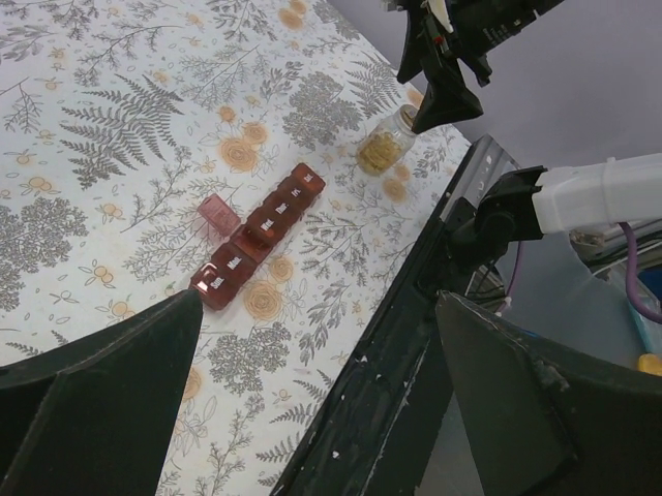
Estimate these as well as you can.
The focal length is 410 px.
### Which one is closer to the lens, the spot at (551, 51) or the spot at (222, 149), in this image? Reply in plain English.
Pretty sure it's the spot at (222, 149).

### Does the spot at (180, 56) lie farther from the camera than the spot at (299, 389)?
yep

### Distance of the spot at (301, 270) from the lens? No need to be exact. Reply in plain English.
Depth: 44 cm.

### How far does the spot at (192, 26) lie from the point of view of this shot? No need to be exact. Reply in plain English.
Depth: 50 cm.

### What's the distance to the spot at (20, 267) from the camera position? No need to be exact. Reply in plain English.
32 cm.

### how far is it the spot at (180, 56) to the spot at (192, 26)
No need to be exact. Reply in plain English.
My estimate is 6 cm.

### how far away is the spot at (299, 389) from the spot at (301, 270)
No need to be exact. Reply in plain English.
12 cm

